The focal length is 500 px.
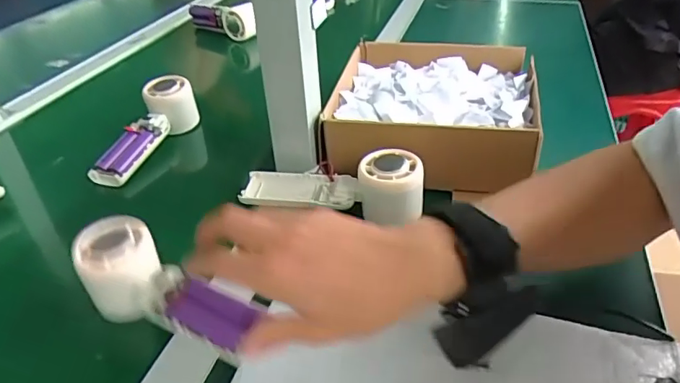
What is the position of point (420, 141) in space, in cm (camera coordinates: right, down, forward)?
(7.4, -4.5, 45.9)

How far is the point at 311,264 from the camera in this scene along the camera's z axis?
278 millimetres

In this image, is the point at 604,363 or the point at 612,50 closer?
the point at 604,363

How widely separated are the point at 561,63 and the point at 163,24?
737 mm

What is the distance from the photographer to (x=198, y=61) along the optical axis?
125.2 centimetres

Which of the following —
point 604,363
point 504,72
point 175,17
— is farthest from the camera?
point 175,17

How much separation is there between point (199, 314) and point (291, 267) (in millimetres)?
110

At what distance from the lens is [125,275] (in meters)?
0.364

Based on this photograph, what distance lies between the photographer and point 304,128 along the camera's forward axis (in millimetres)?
489

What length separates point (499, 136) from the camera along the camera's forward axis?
441 mm

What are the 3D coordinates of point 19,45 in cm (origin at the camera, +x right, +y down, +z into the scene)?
(-66.8, -30.3, 104.5)

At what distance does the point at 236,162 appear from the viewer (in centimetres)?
153.4

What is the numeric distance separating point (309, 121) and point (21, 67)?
898 millimetres

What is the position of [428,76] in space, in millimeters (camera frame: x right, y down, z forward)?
(99, -129, 564)

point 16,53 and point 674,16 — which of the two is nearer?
point 16,53

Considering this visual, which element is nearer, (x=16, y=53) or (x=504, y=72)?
(x=504, y=72)

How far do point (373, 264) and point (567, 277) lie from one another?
16.6 centimetres

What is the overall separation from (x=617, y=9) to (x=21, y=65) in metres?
1.435

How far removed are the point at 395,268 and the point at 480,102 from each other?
292 millimetres

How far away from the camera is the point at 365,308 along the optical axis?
0.924 feet

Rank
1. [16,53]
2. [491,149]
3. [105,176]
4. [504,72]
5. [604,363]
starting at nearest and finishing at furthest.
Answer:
[604,363]
[491,149]
[105,176]
[504,72]
[16,53]

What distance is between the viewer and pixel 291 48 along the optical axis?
0.416 meters

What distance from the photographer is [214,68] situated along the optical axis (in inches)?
49.56
